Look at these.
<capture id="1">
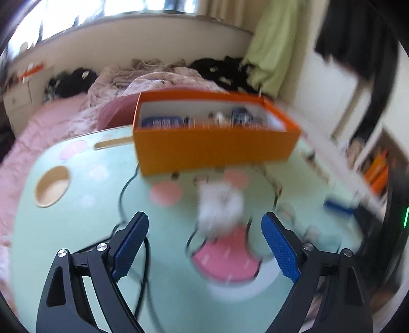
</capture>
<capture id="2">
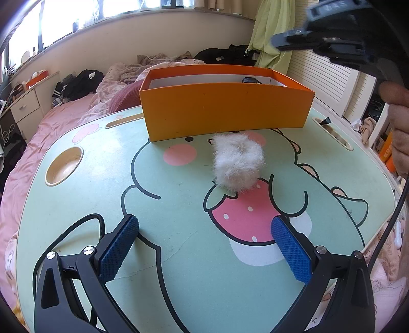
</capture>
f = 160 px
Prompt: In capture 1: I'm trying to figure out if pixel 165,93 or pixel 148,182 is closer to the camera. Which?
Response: It's pixel 148,182.

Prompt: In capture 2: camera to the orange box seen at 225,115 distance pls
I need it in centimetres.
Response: Approximately 17.7 centimeters.

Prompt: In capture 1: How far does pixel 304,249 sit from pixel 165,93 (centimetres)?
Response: It comes to 25.4 centimeters.

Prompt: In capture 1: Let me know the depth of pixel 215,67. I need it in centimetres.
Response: Roughly 113.3 centimeters from the viewpoint.

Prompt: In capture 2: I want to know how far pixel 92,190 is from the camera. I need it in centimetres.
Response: Around 13.3 centimeters.

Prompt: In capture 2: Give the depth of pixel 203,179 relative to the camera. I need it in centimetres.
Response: Around 14.7 centimeters.

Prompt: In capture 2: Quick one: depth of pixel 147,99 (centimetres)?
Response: 14.3 centimeters.

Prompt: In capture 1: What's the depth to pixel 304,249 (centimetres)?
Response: 6.5 centimeters, roughly.

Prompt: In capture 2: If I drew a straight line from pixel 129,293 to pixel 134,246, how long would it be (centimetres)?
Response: Estimated: 3.7 centimeters.

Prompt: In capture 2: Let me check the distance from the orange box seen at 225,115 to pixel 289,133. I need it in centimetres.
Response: approx 10.8 centimeters

